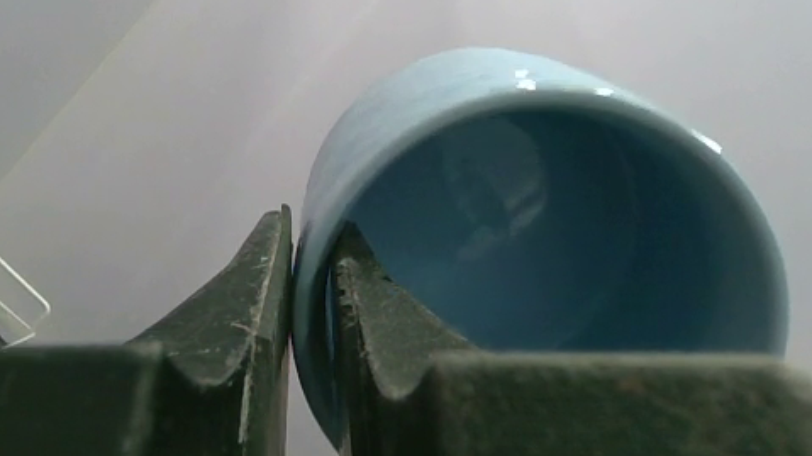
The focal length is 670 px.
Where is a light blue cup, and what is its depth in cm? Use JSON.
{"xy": [541, 207], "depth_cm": 19.1}
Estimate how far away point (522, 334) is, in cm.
19.1
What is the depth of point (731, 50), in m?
0.702
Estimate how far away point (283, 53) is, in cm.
82.6
